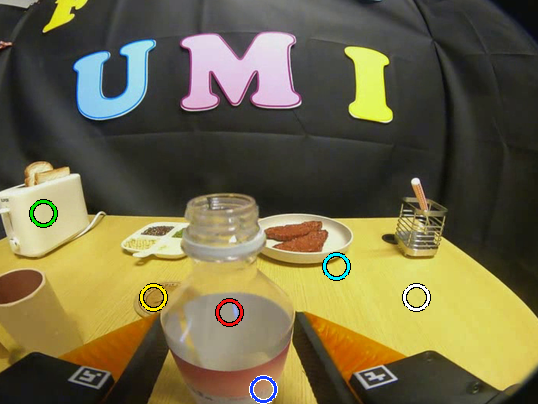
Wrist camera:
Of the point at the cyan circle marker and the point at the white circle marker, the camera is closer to the point at the white circle marker.
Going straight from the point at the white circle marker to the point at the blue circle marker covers 0.274 m.
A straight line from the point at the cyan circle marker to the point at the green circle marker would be 0.564 m long.
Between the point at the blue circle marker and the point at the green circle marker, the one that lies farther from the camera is the point at the green circle marker.
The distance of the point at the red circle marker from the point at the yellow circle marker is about 0.209 m.
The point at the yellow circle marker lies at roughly 0.254 m from the camera.
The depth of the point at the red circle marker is 0.098 m.
